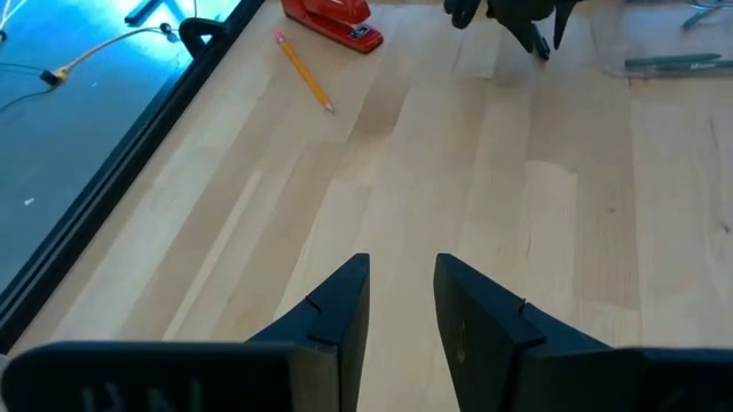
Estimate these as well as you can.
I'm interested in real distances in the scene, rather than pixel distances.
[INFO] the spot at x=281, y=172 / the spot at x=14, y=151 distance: 216.9 centimeters
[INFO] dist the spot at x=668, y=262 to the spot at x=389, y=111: 29.9 centimeters
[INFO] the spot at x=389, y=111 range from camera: 43.1 centimeters
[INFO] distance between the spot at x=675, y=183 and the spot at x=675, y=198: 1.6 centimeters
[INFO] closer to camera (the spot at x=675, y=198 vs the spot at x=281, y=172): The spot at x=675, y=198
